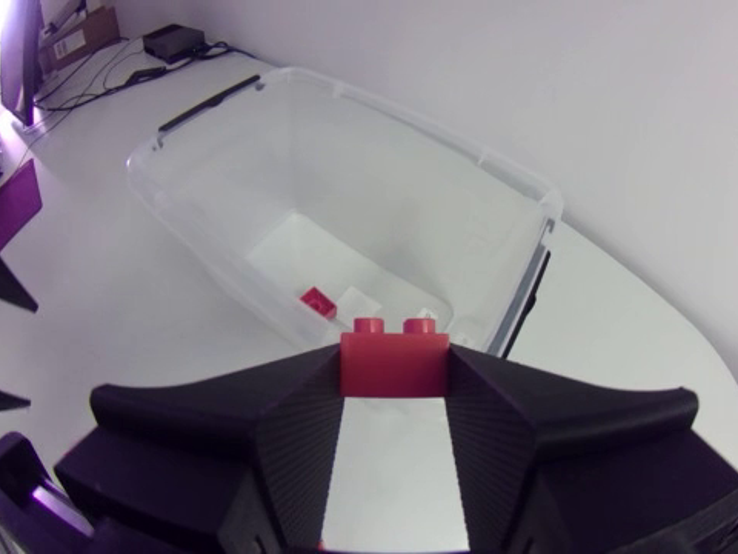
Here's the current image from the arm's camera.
Between the red duplo brick at 394,365 and the open container at 429,176, how far is it?
a: 37 cm
b: 12 cm
c: 21 cm
-> c
For this image, determine the depth of the red duplo brick at 394,365.
a: 19 cm
b: 5 cm
c: 10 cm
-> c
Would you say the open container at 429,176 is behind pixel 266,190, depth-wise, from the camera's view?
a: No
b: Yes
-> a
From the camera's point of view, how much farther is pixel 668,383 than pixel 651,54?
a: 6 cm
b: 9 cm
-> b
Say the depth of pixel 116,236.
a: 38 cm
b: 24 cm
-> a
What depth would a depth sensor at the camera report for pixel 594,220?
a: 68 cm
b: 171 cm
c: 108 cm
d: 43 cm
-> d
